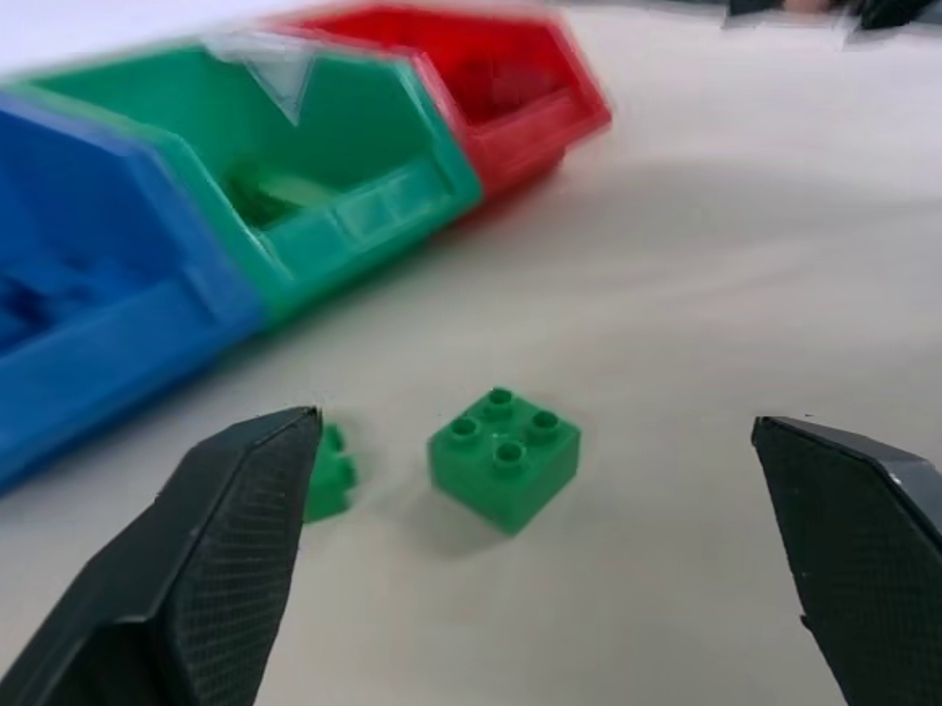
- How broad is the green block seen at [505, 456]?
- 0.036m
